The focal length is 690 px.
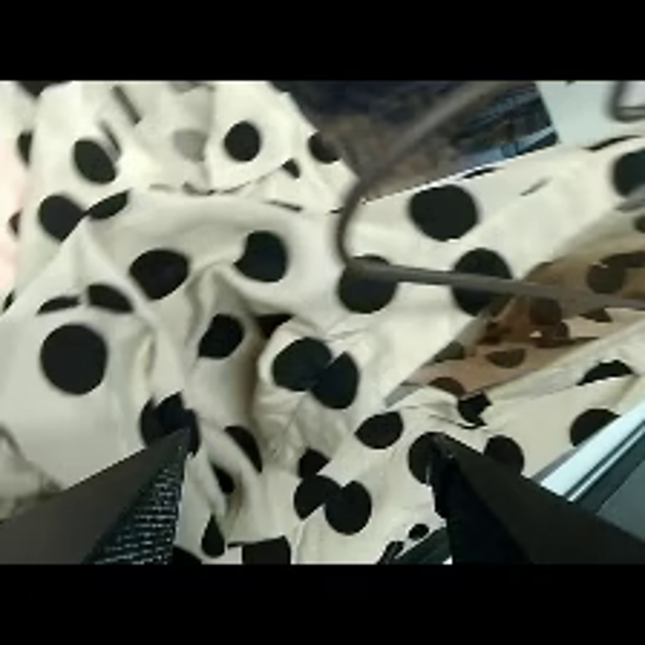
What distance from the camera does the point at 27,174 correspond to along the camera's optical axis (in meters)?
0.380

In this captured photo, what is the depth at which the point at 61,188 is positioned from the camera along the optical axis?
1.258ft

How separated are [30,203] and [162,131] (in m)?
0.126

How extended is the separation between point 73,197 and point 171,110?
125mm

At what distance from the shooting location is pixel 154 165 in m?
0.449

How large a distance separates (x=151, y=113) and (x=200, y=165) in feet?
0.152

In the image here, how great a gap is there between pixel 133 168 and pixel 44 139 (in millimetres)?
61

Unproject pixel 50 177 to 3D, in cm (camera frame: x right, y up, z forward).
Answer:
(-13.8, 8.7, 38.2)

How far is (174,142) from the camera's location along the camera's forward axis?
0.468m

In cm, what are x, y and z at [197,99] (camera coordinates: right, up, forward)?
(-7.4, 16.9, 49.3)

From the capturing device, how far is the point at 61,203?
379 mm

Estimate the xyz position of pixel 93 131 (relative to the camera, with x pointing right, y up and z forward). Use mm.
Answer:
(-125, 123, 416)

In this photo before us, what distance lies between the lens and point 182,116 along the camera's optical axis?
48.1cm

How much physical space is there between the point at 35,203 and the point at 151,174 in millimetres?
94

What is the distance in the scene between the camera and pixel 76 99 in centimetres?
41.5

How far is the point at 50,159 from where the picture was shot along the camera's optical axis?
386 mm

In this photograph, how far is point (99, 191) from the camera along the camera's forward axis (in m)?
0.398
